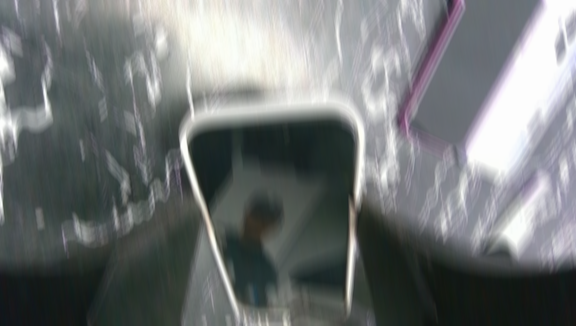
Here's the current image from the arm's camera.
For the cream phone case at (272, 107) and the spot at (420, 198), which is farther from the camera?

The spot at (420, 198).

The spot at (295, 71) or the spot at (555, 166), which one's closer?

The spot at (295, 71).

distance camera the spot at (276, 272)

16.0 centimeters.

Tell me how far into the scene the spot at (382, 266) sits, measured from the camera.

10.5 centimeters.

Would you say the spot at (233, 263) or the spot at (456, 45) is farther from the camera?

The spot at (456, 45).

